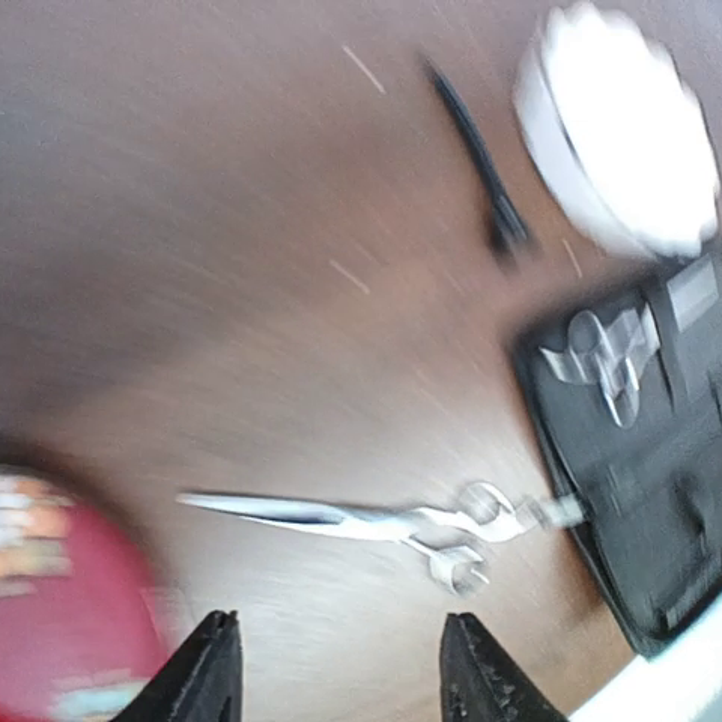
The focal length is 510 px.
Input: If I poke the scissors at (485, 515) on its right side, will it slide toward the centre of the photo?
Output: yes
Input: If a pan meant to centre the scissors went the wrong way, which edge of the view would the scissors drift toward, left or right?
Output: right
